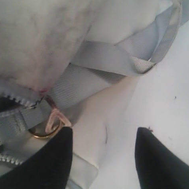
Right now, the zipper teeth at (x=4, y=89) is 0.068 metres from the gripper tips.
